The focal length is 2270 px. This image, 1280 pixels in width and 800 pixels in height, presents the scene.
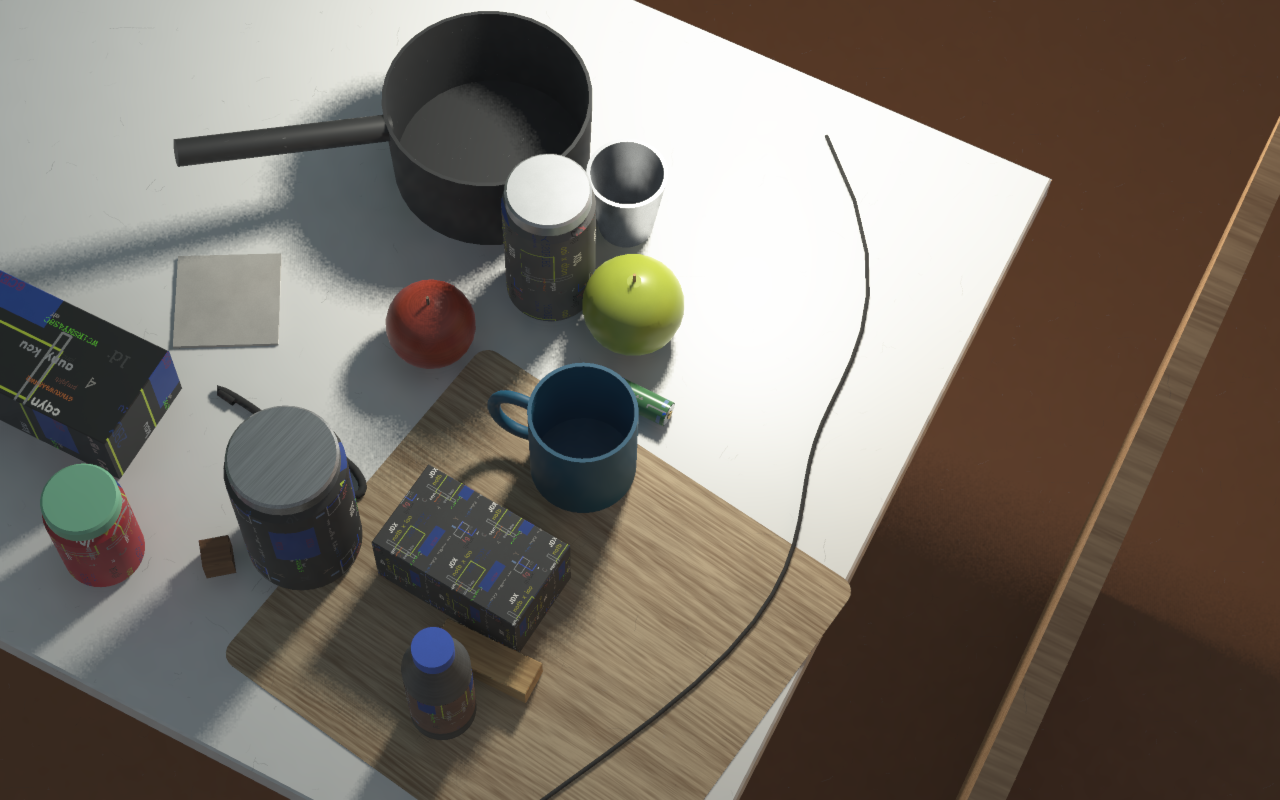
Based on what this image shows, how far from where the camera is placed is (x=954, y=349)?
1.835 meters

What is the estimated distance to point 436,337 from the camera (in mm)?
1766

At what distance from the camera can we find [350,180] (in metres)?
1.896

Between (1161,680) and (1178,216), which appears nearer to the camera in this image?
(1161,680)

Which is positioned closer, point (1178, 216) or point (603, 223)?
point (603, 223)

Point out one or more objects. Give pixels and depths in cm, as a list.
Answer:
- block (497, 662): 168.4 cm

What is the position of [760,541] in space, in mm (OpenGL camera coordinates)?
(93, -110, -1754)

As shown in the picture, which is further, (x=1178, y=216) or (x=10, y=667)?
(x=1178, y=216)

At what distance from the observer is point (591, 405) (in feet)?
5.819

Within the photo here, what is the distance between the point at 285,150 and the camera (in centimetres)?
179.0

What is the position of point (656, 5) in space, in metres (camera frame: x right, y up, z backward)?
(0.021, 0.500, -2.874)

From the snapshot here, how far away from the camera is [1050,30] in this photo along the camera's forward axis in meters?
2.868

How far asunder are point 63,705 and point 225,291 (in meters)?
0.781

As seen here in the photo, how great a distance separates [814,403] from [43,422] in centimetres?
60.2

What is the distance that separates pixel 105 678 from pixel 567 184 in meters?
0.508

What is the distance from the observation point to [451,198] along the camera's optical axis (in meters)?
1.811

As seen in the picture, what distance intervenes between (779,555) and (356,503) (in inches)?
12.87

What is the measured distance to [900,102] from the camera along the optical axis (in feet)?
9.231
